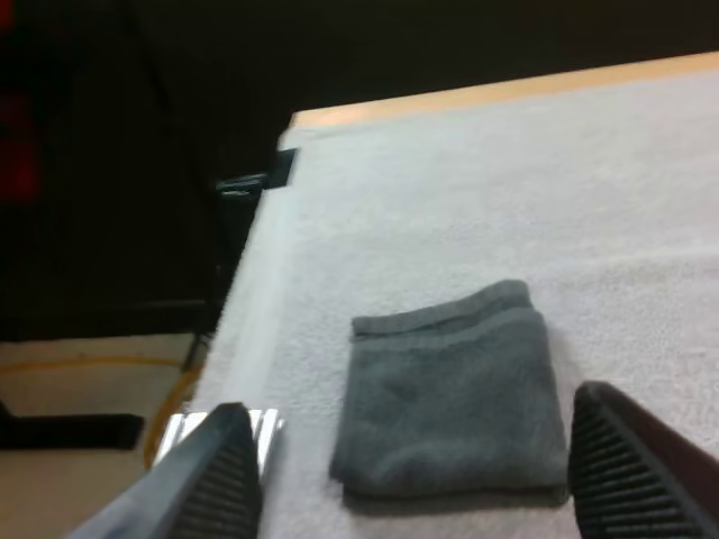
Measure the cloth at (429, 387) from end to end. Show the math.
Actual span ≈ 14.1 cm
Edges: (347, 383), (555, 394)
Span in pixels = √((555 - 347)² + (394 - 383)²) = 208 px
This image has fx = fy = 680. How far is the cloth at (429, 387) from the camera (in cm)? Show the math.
Distance = focal length × actual span / span in pixels = 680 × 14.1 / 208 = 46.1 cm
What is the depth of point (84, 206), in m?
1.37
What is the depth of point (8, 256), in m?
1.50
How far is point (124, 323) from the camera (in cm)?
162.5
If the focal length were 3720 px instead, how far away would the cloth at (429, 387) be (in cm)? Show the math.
Distance = focal length × actual span / span in pixels = 3720 × 14.1 / 208 = 252.2 cm
